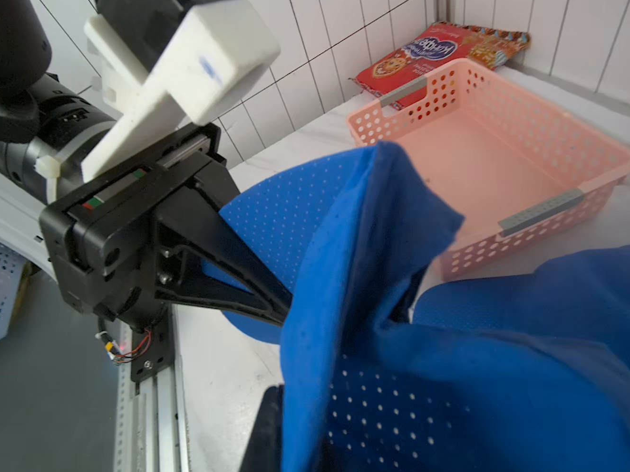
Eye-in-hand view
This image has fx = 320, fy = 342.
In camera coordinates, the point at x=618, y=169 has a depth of 0.33 m.
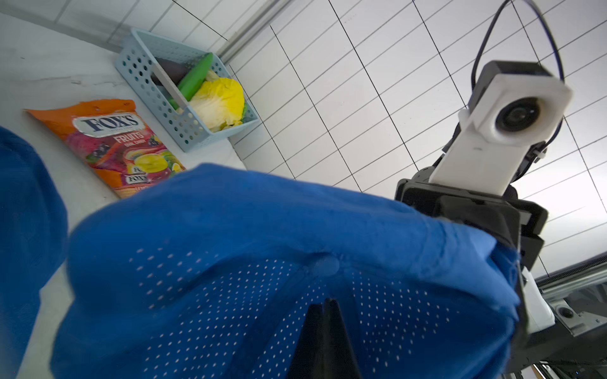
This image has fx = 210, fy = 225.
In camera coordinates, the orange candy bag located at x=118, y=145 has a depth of 0.31 m.
